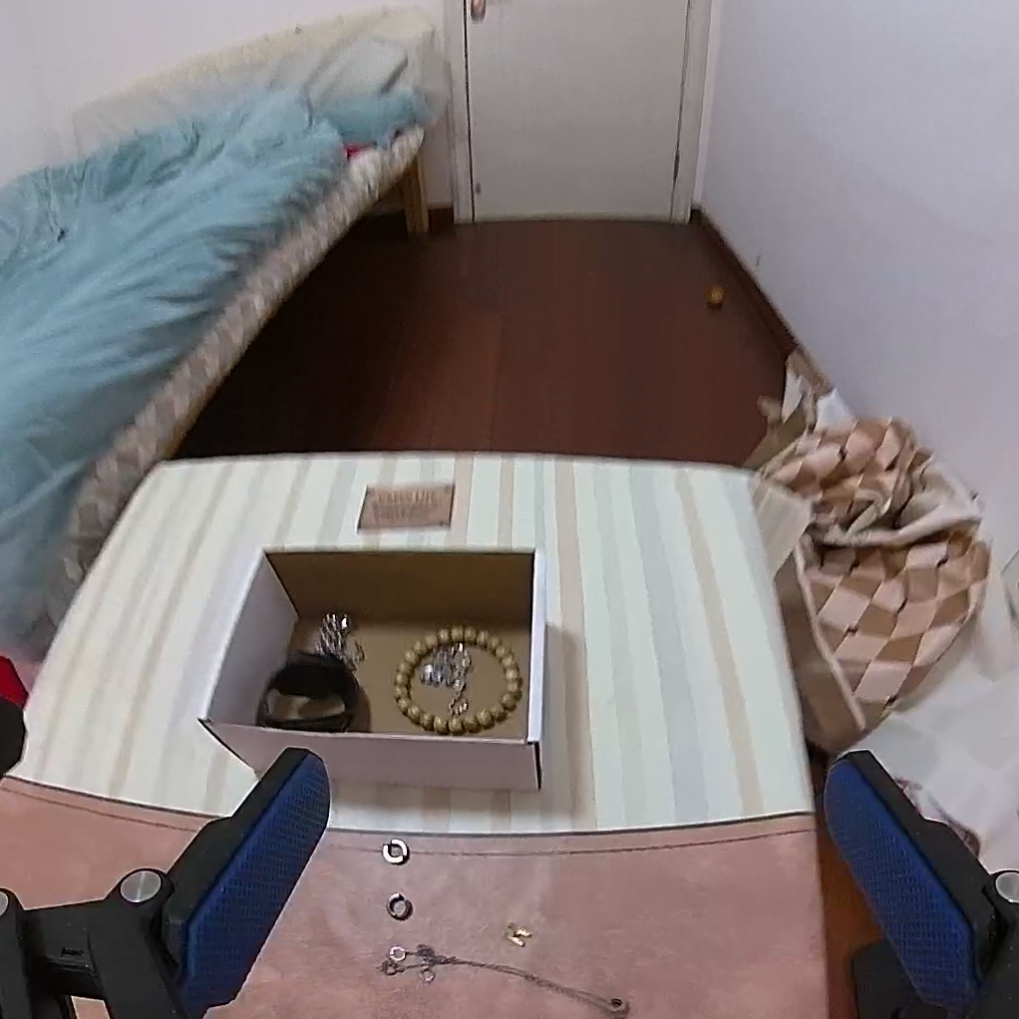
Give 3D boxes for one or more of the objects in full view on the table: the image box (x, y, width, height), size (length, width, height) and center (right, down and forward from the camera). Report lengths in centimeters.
white cardboard box: [200, 548, 346, 243]; [18.4, 13.1, 6.9]; [-7.3, 9.0, 33.7] cm

